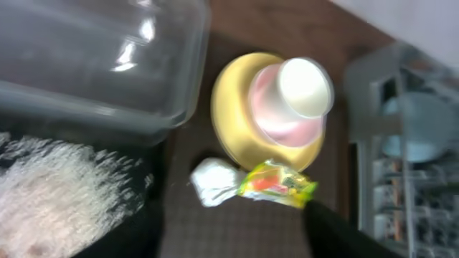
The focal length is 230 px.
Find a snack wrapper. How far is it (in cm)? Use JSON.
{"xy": [275, 183], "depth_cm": 30.1}
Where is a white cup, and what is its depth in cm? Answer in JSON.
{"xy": [297, 99], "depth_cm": 27.6}
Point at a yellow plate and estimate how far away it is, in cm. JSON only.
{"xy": [247, 147], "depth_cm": 32.3}
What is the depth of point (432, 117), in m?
0.36
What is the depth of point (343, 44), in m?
0.47
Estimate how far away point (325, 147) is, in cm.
38.9
